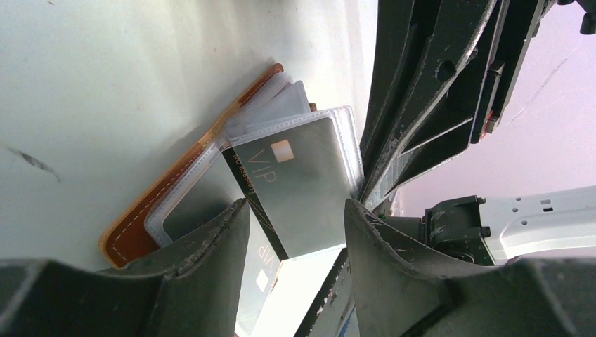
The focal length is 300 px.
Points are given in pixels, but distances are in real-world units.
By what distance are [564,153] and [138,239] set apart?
2.458ft

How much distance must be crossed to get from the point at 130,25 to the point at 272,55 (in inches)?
4.17

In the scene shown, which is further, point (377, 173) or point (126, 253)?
point (377, 173)

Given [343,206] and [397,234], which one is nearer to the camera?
[397,234]

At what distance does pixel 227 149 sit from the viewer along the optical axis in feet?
0.473

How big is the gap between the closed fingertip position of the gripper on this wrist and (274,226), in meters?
0.025

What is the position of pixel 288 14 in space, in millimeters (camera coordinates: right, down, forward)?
(-8, -118, 228)

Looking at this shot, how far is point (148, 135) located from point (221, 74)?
57 mm

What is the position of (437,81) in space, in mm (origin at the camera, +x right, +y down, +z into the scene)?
(64, -41, 140)

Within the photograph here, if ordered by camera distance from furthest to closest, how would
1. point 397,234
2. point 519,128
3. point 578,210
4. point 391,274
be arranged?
point 519,128
point 578,210
point 397,234
point 391,274

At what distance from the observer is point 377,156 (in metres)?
0.161

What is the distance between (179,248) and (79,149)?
4.7 cm

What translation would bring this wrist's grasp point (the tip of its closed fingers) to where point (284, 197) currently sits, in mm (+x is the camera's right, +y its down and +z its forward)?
(-6, -3, 8)

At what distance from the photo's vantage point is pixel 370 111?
0.163 meters

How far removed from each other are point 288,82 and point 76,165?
12.6 centimetres

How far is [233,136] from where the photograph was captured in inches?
5.84

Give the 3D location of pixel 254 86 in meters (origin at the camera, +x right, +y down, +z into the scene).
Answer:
(-0.027, -0.050, 0.180)

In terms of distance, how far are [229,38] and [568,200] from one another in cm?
37.6

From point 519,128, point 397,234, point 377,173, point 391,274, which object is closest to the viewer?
point 391,274

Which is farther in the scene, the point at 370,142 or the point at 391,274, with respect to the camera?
the point at 370,142

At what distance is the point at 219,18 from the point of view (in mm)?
157

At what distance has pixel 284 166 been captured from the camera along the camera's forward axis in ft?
0.487

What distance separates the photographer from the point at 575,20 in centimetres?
51.5

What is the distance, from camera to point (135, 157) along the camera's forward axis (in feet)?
0.370

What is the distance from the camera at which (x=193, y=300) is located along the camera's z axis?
70mm

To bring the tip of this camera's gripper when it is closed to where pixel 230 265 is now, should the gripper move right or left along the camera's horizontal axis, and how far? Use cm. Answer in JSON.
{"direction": "left", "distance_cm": 2.2}

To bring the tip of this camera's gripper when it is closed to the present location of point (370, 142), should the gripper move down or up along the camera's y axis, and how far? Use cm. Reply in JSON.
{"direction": "up", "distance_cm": 3.2}
